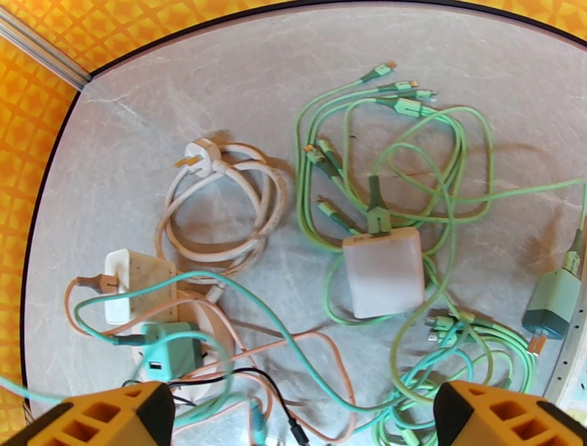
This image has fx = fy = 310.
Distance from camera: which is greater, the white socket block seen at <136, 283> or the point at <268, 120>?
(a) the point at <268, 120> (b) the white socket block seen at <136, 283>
(a)
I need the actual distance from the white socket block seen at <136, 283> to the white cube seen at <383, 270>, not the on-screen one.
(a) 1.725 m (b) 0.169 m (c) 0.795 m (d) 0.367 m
(b)
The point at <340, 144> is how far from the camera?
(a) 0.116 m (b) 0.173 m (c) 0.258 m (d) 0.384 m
(c)
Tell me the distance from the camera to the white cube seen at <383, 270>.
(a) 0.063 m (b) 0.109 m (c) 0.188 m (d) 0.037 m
(c)
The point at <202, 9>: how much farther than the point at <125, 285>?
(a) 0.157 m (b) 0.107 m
(a)
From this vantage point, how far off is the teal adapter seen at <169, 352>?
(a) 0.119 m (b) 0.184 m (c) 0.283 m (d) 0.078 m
(b)
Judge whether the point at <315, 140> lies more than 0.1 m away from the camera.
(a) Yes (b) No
(a)
